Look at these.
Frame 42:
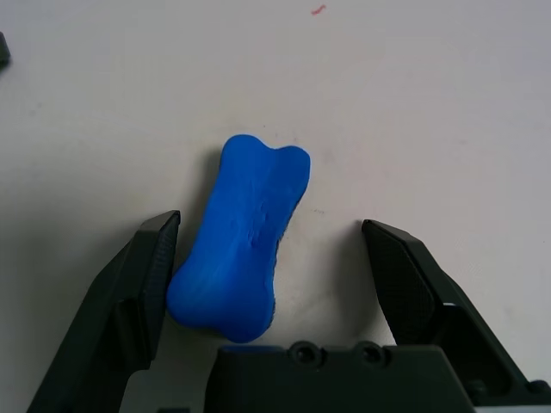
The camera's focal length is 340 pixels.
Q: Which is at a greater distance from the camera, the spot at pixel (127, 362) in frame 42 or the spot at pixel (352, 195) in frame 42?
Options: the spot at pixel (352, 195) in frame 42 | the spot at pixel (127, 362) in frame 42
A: the spot at pixel (352, 195) in frame 42
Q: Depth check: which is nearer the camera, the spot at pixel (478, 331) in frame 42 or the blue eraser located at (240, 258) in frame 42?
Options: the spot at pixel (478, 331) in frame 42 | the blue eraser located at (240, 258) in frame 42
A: the spot at pixel (478, 331) in frame 42
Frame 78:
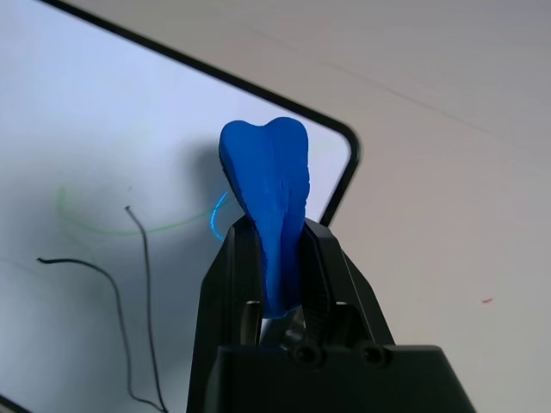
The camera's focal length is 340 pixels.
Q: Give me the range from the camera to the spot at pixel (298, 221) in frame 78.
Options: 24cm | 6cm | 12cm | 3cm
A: 12cm
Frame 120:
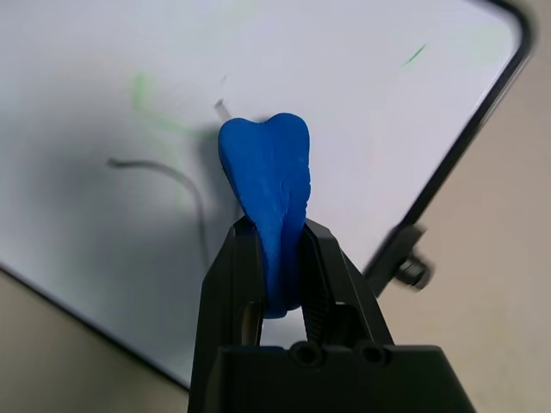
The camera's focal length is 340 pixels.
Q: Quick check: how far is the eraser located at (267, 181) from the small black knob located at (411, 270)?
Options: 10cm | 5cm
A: 10cm
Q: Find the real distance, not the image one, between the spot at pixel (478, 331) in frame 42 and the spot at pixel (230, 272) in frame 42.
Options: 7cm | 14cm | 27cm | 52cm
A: 7cm
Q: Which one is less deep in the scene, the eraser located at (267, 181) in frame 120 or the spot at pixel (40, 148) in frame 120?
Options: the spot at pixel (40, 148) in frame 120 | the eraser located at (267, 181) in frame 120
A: the eraser located at (267, 181) in frame 120
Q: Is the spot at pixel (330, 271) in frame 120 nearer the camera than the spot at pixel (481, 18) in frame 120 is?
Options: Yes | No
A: Yes
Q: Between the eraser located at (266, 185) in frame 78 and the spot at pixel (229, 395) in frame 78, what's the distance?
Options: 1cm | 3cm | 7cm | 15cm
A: 7cm
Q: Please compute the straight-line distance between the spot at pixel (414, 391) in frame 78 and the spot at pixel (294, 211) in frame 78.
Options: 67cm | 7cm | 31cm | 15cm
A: 7cm
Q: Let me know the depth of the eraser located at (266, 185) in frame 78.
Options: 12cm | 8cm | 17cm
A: 12cm
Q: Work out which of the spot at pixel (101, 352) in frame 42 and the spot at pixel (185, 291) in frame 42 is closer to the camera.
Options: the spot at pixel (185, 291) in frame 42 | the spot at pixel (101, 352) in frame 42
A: the spot at pixel (101, 352) in frame 42
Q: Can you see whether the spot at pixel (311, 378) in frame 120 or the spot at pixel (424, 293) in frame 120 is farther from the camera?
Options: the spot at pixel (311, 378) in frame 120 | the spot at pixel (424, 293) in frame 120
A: the spot at pixel (424, 293) in frame 120
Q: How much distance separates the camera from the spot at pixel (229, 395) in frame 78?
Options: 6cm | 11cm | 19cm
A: 6cm
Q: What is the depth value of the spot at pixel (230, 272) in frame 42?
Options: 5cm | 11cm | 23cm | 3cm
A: 11cm
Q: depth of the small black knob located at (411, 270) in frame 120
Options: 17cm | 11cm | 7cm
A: 17cm
